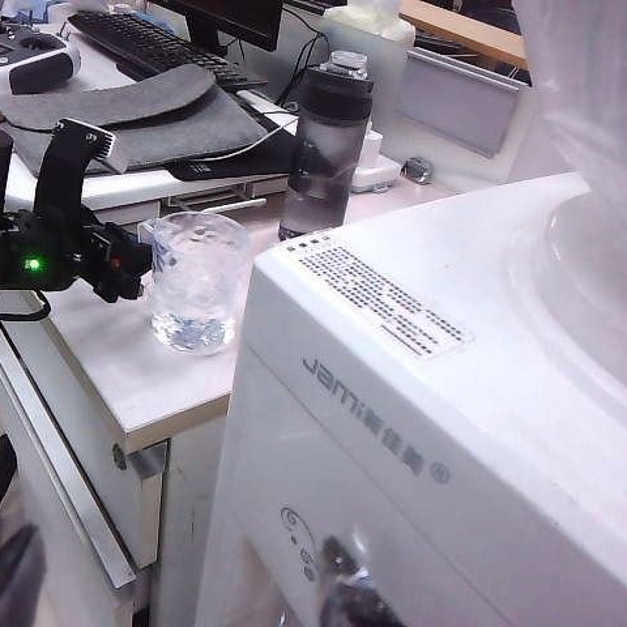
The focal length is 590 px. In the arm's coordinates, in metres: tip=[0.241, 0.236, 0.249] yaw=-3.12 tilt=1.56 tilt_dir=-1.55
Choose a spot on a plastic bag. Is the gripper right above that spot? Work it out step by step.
Plastic bag: pixel (584, 45)
Going straight down, the gripper lands: below the picture
Error right in the picture ≈ 0.101 m
Error up in the picture ≈ 0.125 m
Picture right, in the arm's axes = (cos(yaw), sin(yaw)) = (cos(-3.12), sin(-3.12)) = (-1.000, -0.022)
Picture up, in the arm's axes = (-sin(yaw), cos(yaw)) = (0.022, -1.000)
Move = error right · picture right + error up · picture up = 0.101 · (-1.000, -0.022) + 0.125 · (0.022, -1.000) = (-0.098, -0.127) m
Goal = tip + move = (0.241, 0.236) + (-0.098, -0.127) = (0.143, 0.109) m
Distance to move = √((-0.098)² + (-0.127)²) = 0.160 m
Lined up (within 0.02 m)? 0.160 ≥ 0.02, so no
